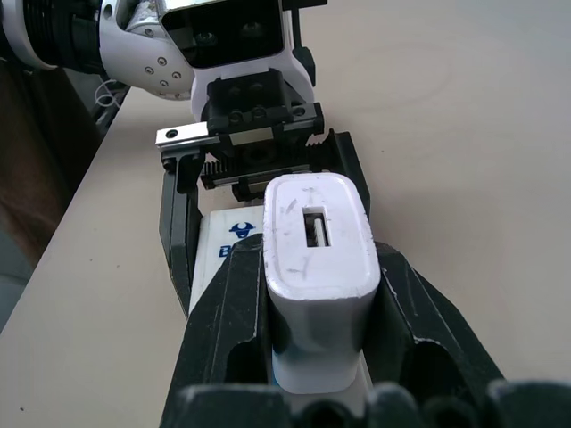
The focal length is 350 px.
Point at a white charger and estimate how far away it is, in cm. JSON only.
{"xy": [319, 254], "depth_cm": 7.3}
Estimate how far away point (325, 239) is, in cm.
7.9
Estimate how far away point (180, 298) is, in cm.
13.2
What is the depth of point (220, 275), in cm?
7.3
